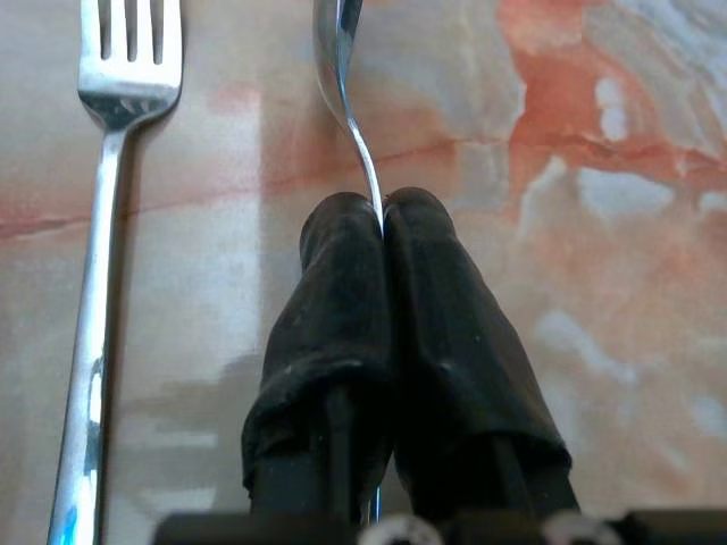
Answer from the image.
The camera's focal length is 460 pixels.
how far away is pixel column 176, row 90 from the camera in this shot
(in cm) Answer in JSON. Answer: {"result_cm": 11.3}
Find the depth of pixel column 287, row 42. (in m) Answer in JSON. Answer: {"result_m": 0.127}
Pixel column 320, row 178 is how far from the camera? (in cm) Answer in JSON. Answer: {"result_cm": 11.6}
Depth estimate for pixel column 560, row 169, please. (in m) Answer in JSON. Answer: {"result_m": 0.141}
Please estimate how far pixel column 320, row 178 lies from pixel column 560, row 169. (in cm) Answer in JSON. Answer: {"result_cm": 7.7}
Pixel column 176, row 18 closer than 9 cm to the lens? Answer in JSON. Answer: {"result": false}
